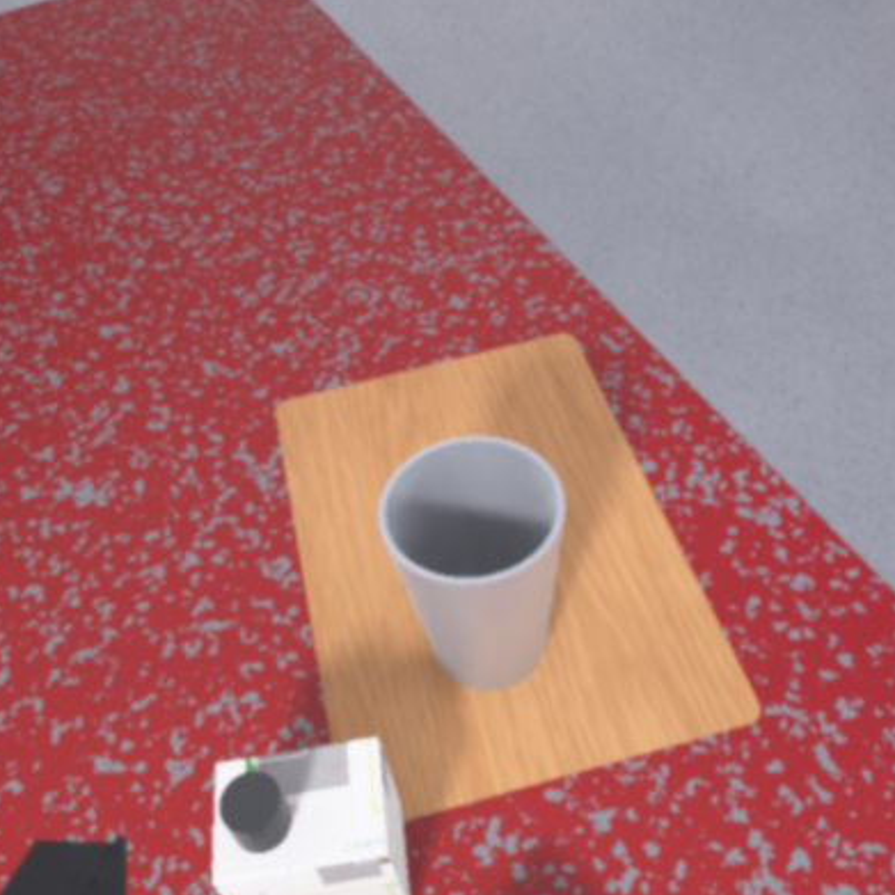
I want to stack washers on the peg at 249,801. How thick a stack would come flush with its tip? 2.1 centimetres
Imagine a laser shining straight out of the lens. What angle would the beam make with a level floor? 48°
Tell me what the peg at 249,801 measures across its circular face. 2.4 centimetres
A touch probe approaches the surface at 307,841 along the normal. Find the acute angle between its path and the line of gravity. 0°
